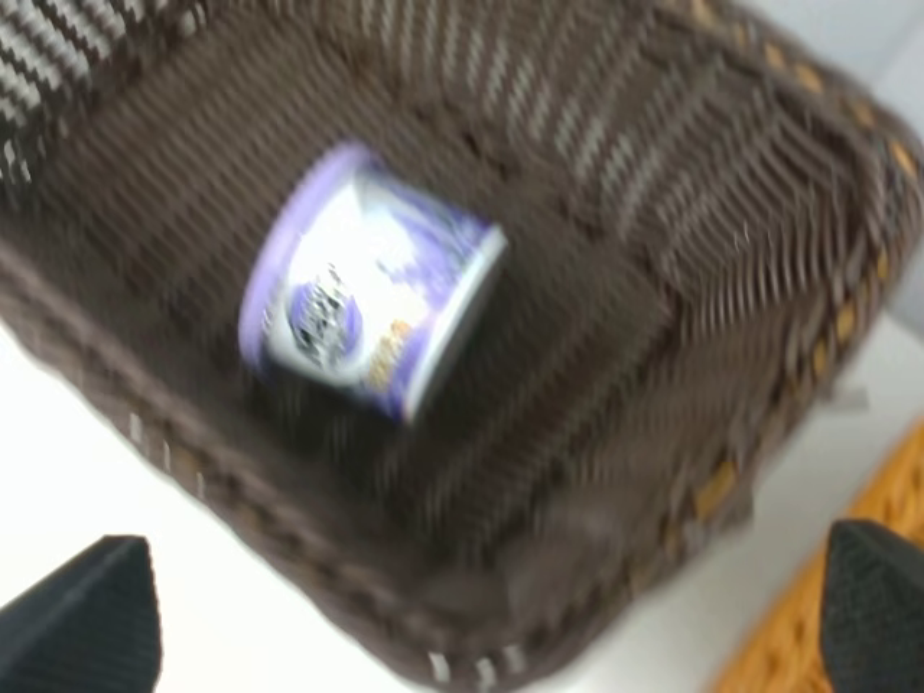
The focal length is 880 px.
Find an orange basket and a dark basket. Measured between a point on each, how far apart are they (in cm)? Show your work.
Orange basket: at (781, 657), depth ~ 27.9 cm
Dark basket: at (521, 501), depth ~ 31.1 cm
Offset in the image plane ~ 9.0 cm
Depth offset = 31.1 - 27.9 = 3.2 cm
Total distance = sqrt(offset in the image plane**2 + depth offset**2) = sqrt(9.0**2 + 3.2**2) = 9.6 cm
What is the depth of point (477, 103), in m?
0.34
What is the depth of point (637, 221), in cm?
33.4
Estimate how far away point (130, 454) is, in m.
0.30
